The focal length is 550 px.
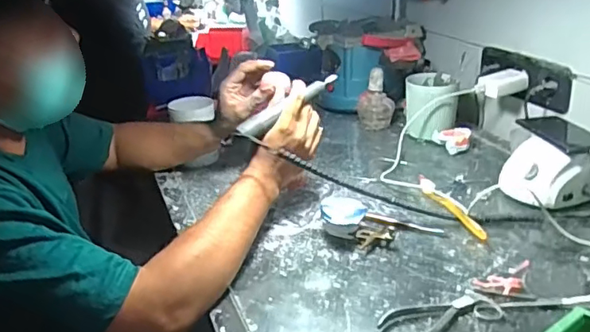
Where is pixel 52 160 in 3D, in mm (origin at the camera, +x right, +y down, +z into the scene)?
(-346, -7, 790)

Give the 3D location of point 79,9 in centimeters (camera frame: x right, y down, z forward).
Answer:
(-65.6, -47.9, 169.2)

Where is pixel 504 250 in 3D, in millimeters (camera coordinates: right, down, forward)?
(266, 107, 704)

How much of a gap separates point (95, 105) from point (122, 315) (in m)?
1.435

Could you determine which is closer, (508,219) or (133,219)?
(508,219)

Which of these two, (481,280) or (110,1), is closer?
(481,280)

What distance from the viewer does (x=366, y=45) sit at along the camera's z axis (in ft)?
3.720

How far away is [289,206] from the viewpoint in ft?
2.718

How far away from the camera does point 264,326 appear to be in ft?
1.962

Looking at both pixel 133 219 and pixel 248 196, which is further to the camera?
pixel 133 219

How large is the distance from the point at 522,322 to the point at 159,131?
2.059ft

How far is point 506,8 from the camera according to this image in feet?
3.655

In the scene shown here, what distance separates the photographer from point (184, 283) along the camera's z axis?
1.947 feet

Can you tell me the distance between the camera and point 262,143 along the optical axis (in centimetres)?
73.4

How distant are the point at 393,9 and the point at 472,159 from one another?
16.51 inches

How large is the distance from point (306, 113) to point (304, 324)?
29.4 centimetres

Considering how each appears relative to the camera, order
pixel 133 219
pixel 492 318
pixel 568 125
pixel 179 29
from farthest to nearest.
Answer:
pixel 133 219 > pixel 179 29 > pixel 568 125 > pixel 492 318

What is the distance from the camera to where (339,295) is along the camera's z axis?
2.095 ft

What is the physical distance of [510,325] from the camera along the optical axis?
58.2 centimetres

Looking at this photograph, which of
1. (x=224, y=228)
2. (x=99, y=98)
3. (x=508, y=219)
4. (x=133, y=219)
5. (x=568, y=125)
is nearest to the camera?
(x=224, y=228)

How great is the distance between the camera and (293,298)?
64.1 centimetres

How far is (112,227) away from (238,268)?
73.25 inches

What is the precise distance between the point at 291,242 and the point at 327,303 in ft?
0.436
